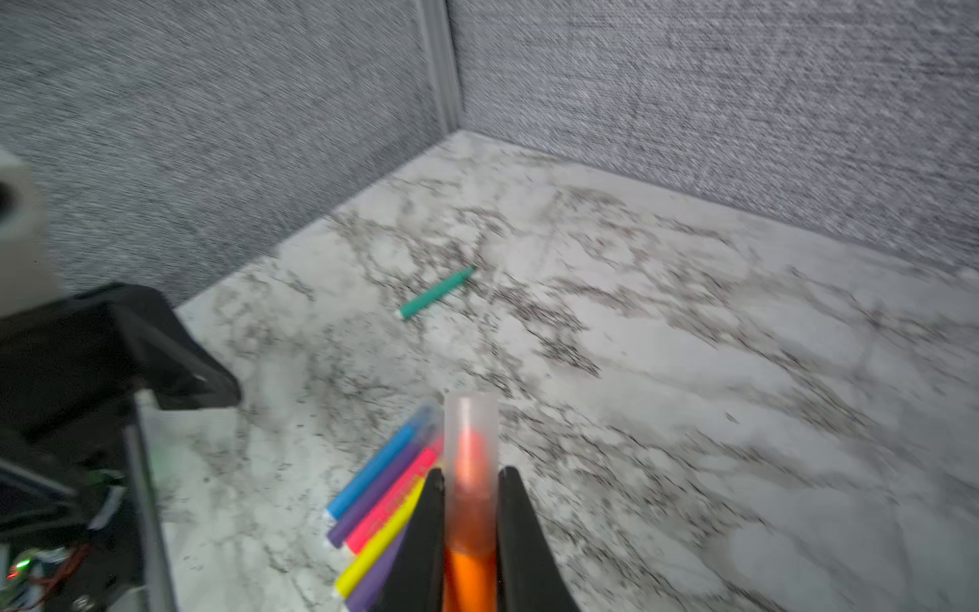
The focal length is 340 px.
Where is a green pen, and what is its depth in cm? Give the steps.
Pixel: (438, 292)
Edges: (397, 317), (473, 268)
Size in the image = √((473 − 397)² + (317 − 268)²) = 90 px
Real size ≈ 11.6 cm
Distance from the camera = focal length × real size ÷ size in the image = 340 × 11.6 ÷ 90 = 43.8 cm
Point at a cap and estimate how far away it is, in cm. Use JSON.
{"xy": [470, 434], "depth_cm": 8.8}
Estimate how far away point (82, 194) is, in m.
0.465
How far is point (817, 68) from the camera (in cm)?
37.6
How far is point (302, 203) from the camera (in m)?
0.674
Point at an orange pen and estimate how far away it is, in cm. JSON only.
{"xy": [468, 578], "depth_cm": 7.7}
